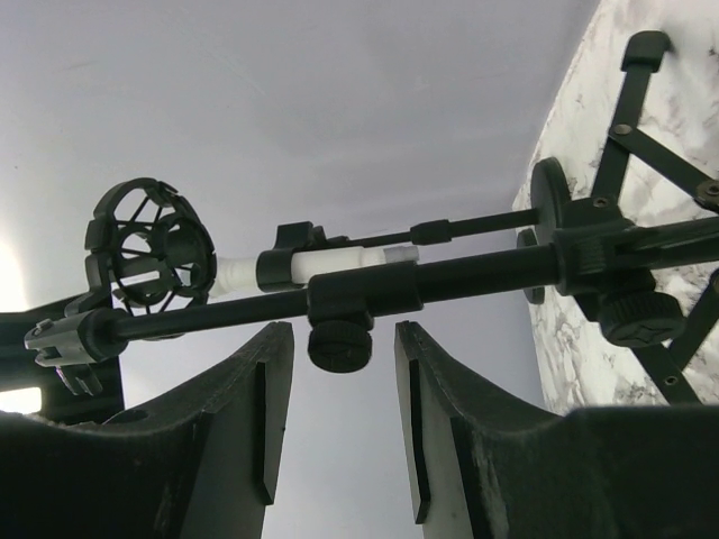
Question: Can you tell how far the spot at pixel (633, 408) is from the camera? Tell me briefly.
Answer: From the lens, the spot at pixel (633, 408) is about 3.4 centimeters away.

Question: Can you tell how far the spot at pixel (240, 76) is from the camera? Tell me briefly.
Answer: From the lens, the spot at pixel (240, 76) is about 31.7 centimeters away.

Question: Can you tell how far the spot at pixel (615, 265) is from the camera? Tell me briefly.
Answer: From the lens, the spot at pixel (615, 265) is about 13.2 centimeters away.

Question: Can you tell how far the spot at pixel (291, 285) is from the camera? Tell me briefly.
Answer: From the lens, the spot at pixel (291, 285) is about 46.4 centimeters away.

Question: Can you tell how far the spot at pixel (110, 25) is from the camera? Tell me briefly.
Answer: From the lens, the spot at pixel (110, 25) is about 24.8 centimeters away.

